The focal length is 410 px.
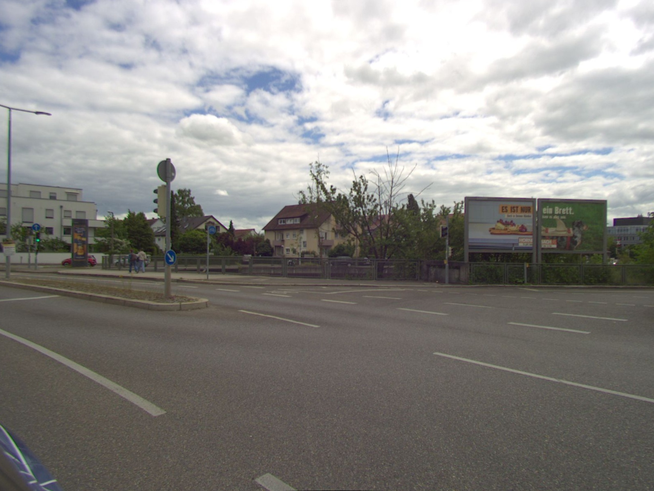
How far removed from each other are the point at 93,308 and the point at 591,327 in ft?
39.3

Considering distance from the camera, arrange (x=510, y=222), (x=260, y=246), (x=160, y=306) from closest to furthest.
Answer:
(x=160, y=306), (x=510, y=222), (x=260, y=246)

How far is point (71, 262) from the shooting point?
5193cm

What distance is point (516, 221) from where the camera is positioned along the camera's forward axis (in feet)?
69.3

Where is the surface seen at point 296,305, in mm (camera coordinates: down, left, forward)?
(1648, 864, 11499)

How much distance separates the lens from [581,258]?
2194 cm

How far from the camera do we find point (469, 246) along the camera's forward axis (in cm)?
2091

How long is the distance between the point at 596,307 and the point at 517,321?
4.76m

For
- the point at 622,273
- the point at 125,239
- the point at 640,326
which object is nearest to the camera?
the point at 640,326

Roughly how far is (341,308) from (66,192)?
75.4 metres

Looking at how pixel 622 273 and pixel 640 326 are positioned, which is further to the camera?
pixel 622 273

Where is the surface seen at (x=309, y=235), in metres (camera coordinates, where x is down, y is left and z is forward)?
(-1.74, 2.93, 70.46)

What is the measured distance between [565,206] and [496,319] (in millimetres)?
15567

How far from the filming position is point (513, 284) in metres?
20.5

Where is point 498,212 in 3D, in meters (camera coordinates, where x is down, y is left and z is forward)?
(-1.65, -8.98, 21.04)

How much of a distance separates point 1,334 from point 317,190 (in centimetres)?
1579

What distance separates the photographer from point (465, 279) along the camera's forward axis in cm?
2023

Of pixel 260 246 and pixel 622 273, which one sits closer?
pixel 622 273

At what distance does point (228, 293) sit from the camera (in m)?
15.6

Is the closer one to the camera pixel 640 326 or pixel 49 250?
pixel 640 326

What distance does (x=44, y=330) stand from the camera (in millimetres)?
7927

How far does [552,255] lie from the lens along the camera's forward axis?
2142cm

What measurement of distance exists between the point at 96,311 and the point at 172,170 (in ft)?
13.3
